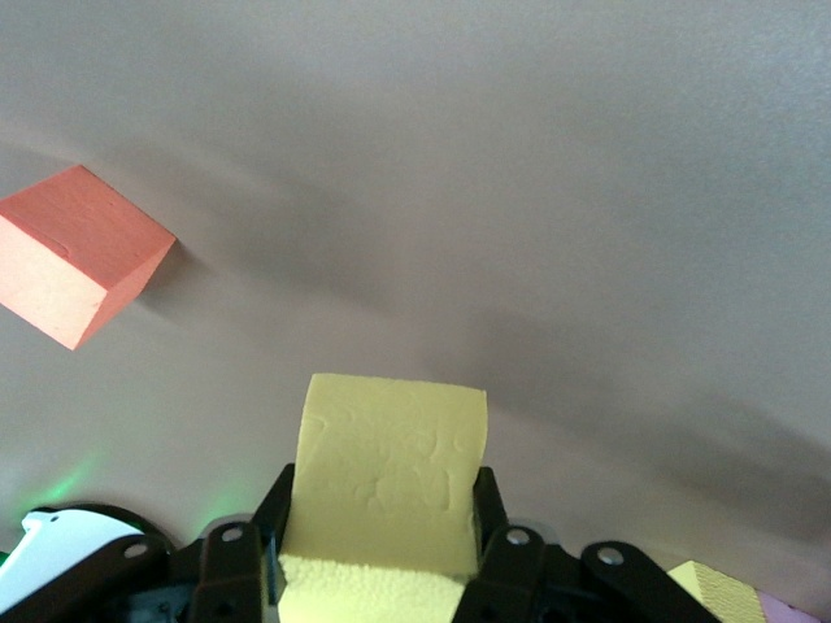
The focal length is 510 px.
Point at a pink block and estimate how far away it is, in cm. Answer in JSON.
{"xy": [82, 249], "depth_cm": 24.6}
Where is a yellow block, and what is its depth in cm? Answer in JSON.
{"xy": [379, 545], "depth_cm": 12.3}
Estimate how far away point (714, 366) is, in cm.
27.3
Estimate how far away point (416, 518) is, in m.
0.129
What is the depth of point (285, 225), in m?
0.270
